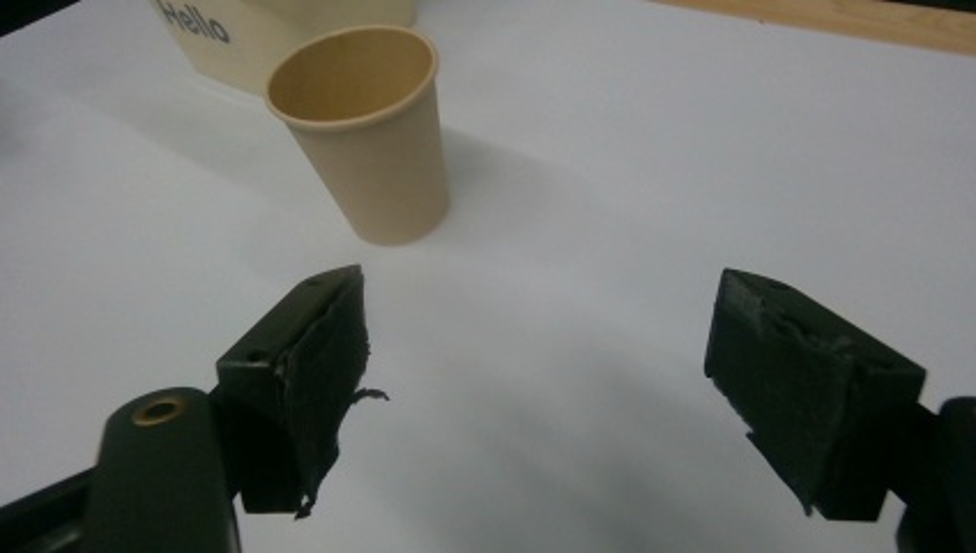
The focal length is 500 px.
**open gripper how much for the tan paper cup at pixel 351,86?
Options: 6 centimeters | 3 centimeters | 11 centimeters**
6 centimeters

**Along the viewing direction, how far away is the tan paper cup at pixel 351,86?
Options: 41 centimeters | 24 centimeters**
24 centimeters

**What does the tan paper cup at pixel 351,86 measure lengthwise?
Options: 15 centimeters | 24 centimeters | 38 centimeters | 10 centimeters**
10 centimeters

